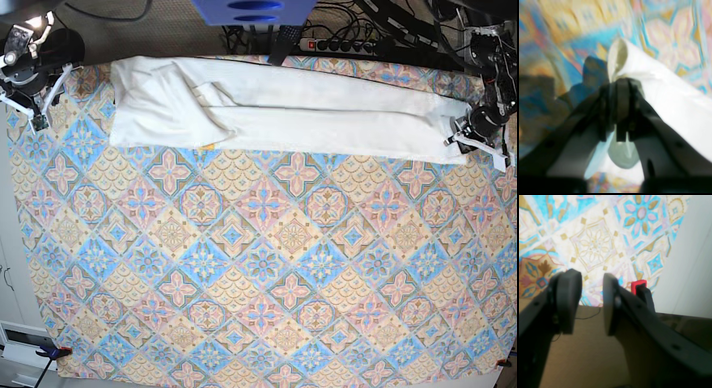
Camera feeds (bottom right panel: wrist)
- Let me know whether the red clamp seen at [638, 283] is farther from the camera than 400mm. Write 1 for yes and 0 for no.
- 0
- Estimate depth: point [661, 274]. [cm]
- 30.3cm from the camera.
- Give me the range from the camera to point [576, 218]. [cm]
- Roughly 18.4cm from the viewpoint.
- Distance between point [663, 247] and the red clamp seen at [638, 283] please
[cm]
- Roughly 7.7cm in a straight line.
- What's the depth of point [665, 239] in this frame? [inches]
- I'd estimate 10.8in.
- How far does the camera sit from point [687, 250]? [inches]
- 12.6in.
